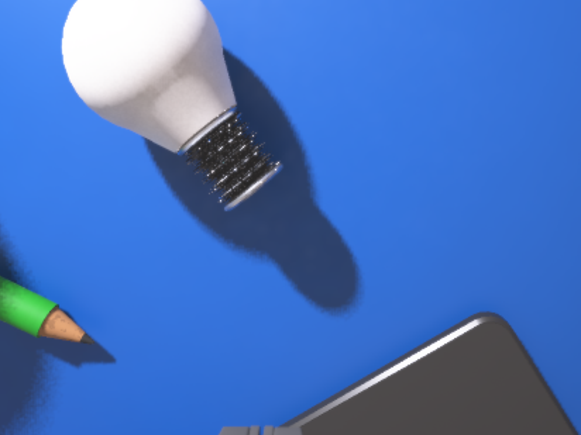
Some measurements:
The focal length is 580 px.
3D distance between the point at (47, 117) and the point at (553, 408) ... 22.6 cm
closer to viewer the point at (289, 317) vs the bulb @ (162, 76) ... the bulb @ (162, 76)
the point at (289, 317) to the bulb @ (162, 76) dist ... 10.9 cm
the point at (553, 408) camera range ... 22.5 cm
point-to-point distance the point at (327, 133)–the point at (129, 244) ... 8.9 cm
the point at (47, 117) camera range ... 22.0 cm
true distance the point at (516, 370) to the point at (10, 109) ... 21.8 cm
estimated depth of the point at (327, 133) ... 21.5 cm
